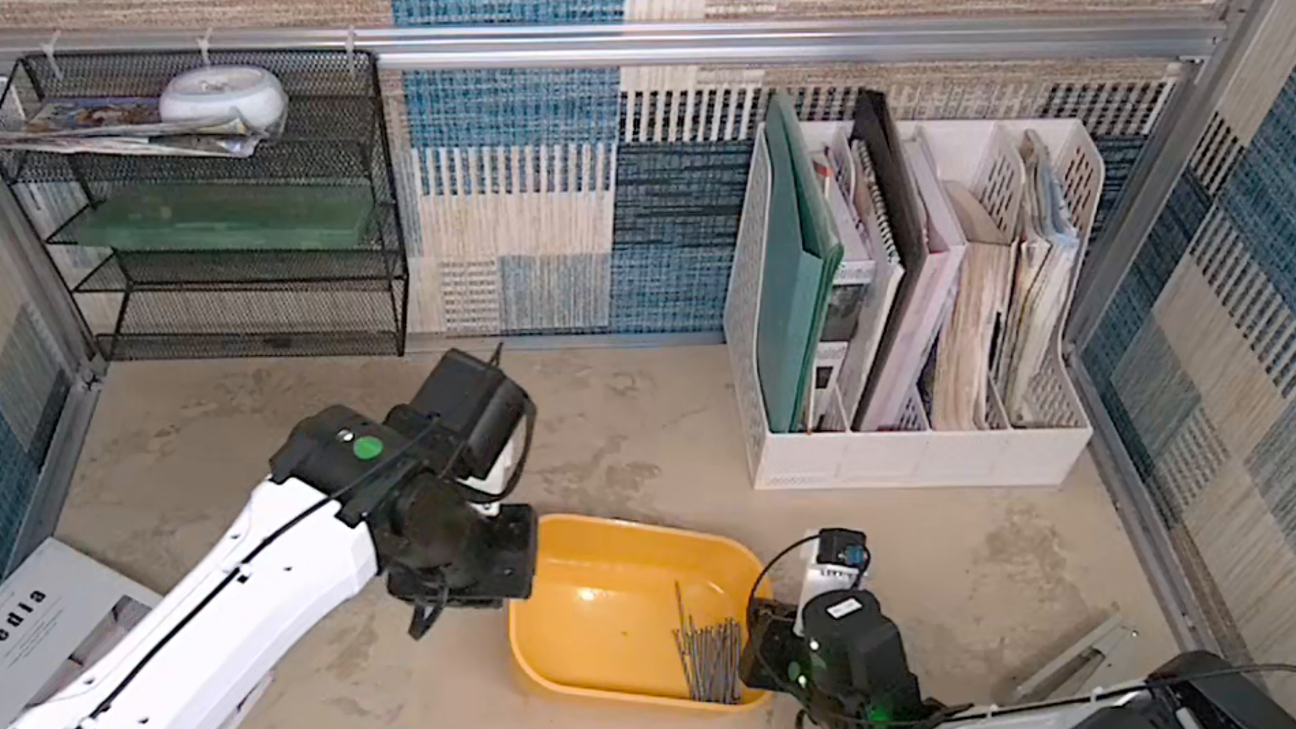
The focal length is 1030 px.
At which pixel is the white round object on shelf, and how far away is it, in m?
(224, 93), 0.901 m
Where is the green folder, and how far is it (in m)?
(804, 247), 0.863 m
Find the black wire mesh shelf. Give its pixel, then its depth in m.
(191, 204), 1.077 m
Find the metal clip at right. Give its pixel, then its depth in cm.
(1107, 657), 94.4 cm
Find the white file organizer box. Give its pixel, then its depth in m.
(907, 301), 0.905 m
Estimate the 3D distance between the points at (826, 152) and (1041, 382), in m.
0.344
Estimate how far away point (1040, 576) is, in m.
1.027
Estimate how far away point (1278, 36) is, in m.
0.920
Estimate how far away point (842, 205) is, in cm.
99.9
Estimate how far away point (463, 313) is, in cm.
123.1
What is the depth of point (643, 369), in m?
1.202
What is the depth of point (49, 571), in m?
0.997
